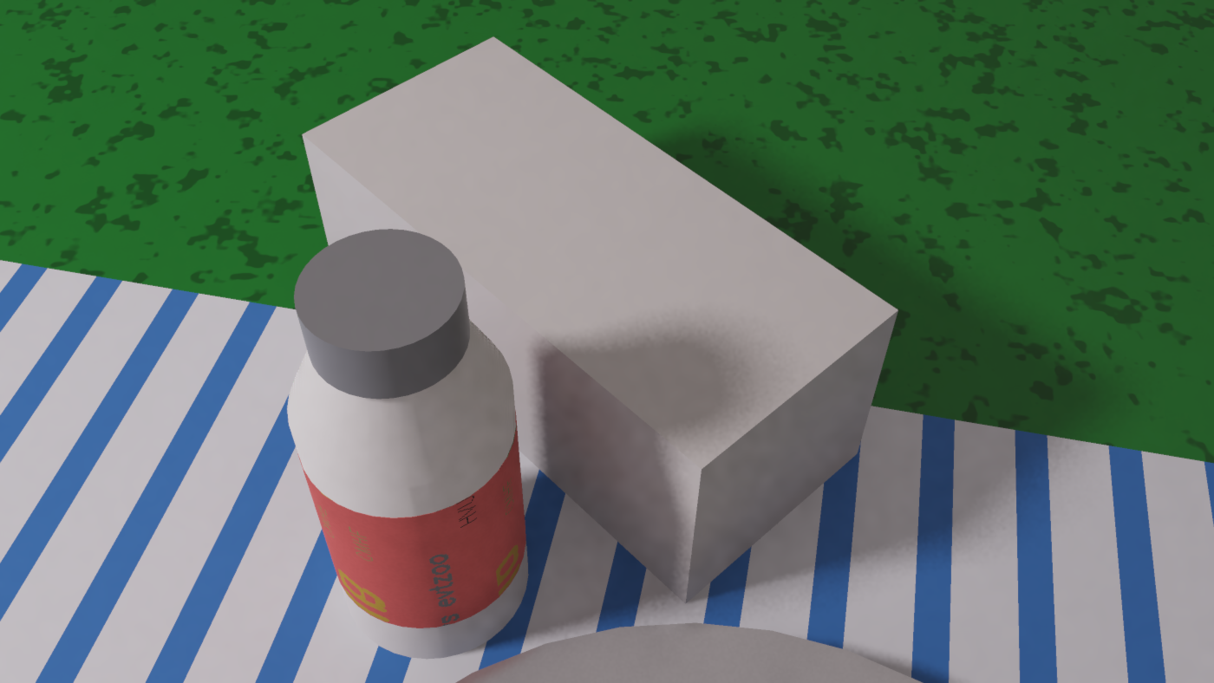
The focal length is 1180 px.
How far from the camera would you say the block at x=619, y=305 is? No need to be exact. Don't use digits. Eleven inches
Taking depth into account, what's the distance between point x=450, y=211 and point x=621, y=150? No need to be exact. Don't use digits. Two inches
Estimate depth: point x=732, y=219. No need to be exact. Don't use digits. Eleven inches
How far back from point x=708, y=680 is point x=75, y=279 along the optical axis? No need to be exact. Don't use digits. Four inches
The bottle at x=409, y=445 — depth? No need to be exact. Don't use digits. Eight inches
Depth reading at point x=450, y=211? No need to be exact. Don't use digits. Eleven inches
Measure the straight-line distance from the block at x=619, y=305 to point x=75, y=279. No need to be exact. Don't use digits. Seven inches
